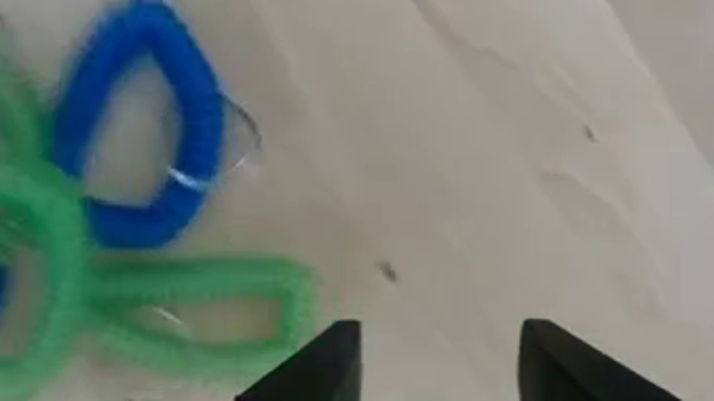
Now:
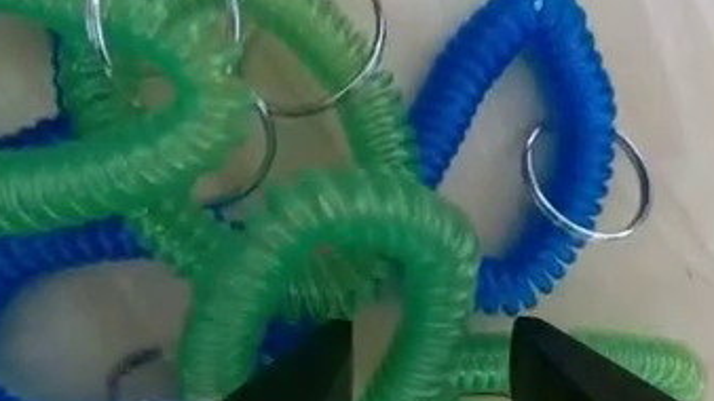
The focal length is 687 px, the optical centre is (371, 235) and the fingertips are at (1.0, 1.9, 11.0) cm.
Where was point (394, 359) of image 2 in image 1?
[51, 290]
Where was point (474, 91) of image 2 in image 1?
[98, 82]
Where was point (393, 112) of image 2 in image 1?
[26, 102]
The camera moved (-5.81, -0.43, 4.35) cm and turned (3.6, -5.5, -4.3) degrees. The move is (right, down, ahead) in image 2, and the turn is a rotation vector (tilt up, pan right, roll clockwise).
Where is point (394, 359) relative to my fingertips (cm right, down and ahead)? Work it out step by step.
In image 1: (51, 290)
Lens distortion: small
Corrected for the turn = (51, 290) rotated by (-3.6, 5.5, 4.3) degrees = (122, 310)
Shift in x = 122 - 394 = -272 px
Pixels from centre = 122 - 371 = -249 px
Depth = (focal length × move right - pixels from centre × move ahead) / shift = (687 × (-5.81) - (-249) × 4.35) / (-272) = (-3991.47 - (-1083.15)) / (-272) = -2908.32 / (-272) = 10.7 cm
Right of the camera = (x - centre x) × depth / focal length = (394 - 371) × 10.7 / 687 = 0.4 cm
Down from the camera = (y - centre y) × depth / focal length = (359 - 235) × 10.7 / 687 = 1.9 cm
From the fingertips = (right, down, depth) - fingertips = (0.4, 1.9, 10.7) - (1.0, 1.9, 11.0) = (-0.6, 0.0, -0.3) cm
Would closing now pinch that exact spot? yes
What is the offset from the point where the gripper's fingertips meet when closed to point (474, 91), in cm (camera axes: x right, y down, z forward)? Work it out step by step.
In image 1: (98, 82)
Lens distortion: small
Corrected for the turn = (98, 82) rotated by (-3.6, 5.5, 4.3) degrees = (185, 114)
Shift in x = 185 - 474 = -289 px
Pixels from centre = 185 - 371 = -186 px
Depth = (focal length × move right - pixels from centre × move ahead) / shift = (687 × (-5.81) - (-186) × 4.35) / (-289) = (-3991.47 - (-809.1)) / (-289) = -3182.37 / (-289) = 11.0 cm
Right of the camera = (x - centre x) × depth / focal length = (474 - 371) × 11.0 / 687 = 1.6 cm
Down from the camera = (y - centre y) × depth / focal length = (91 - 235) × 11.0 / 687 = -2.3 cm
From the fingertips = (right, down, depth) - fingertips = (1.6, -2.3, 11.0) - (1.0, 1.9, 11.0) = (0.6, -4.2, 0.0) cm
Would closing now pinch that exact spot? no
